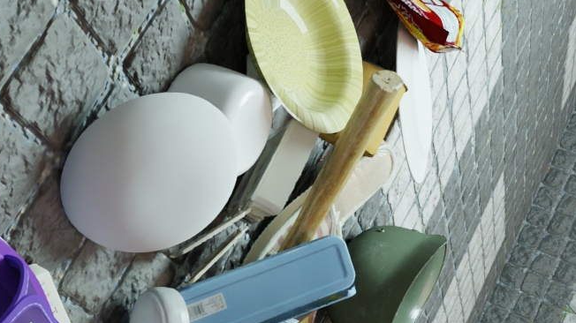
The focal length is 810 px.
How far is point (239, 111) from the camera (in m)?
0.695
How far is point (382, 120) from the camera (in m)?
1.060
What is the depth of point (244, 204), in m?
0.779
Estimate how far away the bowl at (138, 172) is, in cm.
64.5
